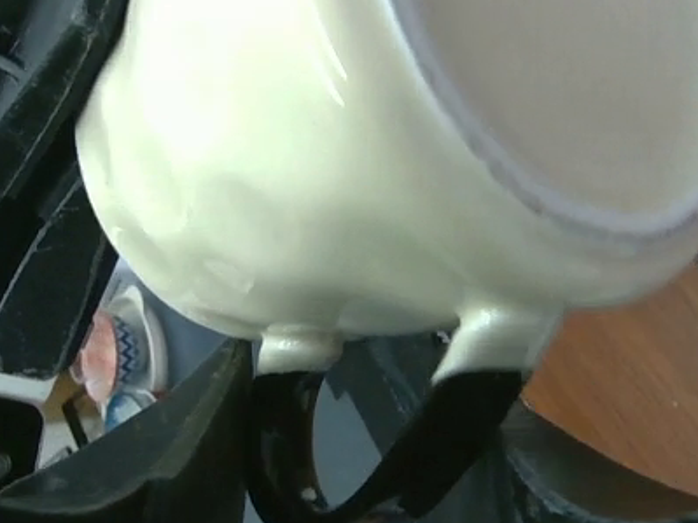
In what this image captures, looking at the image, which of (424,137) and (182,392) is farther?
(182,392)

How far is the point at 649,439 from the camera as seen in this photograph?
16.49 inches

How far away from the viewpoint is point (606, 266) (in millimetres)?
75

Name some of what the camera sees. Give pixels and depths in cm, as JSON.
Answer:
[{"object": "dark handle", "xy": [343, 522], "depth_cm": 10.2}]

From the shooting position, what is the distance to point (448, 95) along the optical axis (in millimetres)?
68

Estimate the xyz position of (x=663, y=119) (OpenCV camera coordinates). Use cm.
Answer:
(3.7, -1.6, 7.9)

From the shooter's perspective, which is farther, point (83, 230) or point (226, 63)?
point (83, 230)

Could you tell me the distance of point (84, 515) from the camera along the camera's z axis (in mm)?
44

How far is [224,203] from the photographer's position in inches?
3.45

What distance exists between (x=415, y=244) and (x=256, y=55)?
0.089 feet

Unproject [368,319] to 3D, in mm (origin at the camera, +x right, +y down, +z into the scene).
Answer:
(3, 8, 94)

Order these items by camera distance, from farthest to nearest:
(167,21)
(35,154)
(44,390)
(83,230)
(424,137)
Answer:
(44,390), (83,230), (35,154), (167,21), (424,137)

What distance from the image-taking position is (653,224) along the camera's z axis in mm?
76

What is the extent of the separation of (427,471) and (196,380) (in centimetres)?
3.8

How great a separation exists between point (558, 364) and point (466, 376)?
1.326 feet

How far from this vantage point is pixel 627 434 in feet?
1.41

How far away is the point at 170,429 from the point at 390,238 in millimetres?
38

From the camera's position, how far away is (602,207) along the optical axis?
7.4 centimetres
